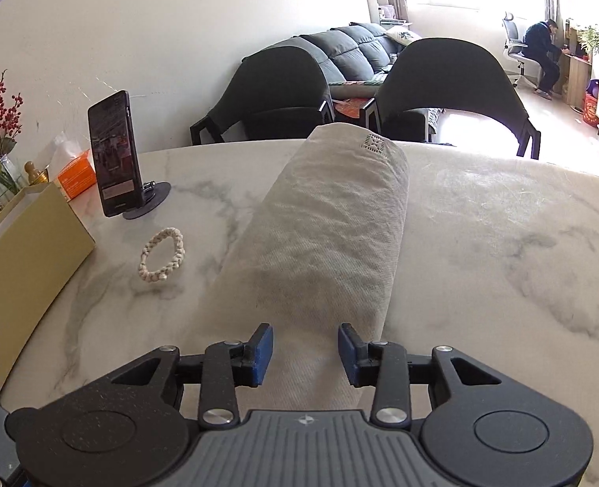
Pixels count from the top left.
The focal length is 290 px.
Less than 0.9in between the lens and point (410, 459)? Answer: No.
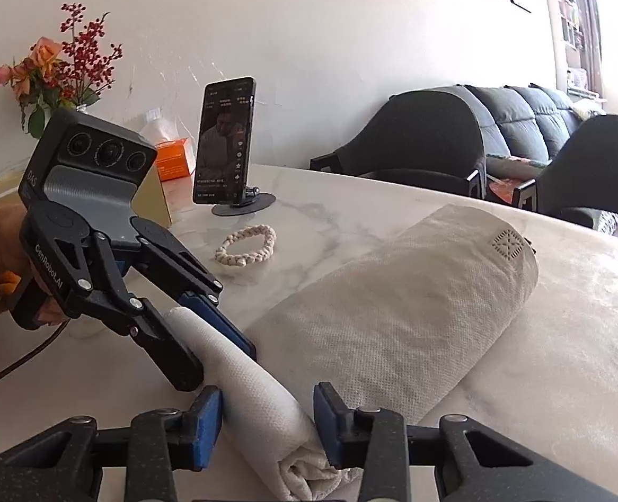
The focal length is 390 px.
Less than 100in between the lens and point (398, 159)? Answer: Yes.
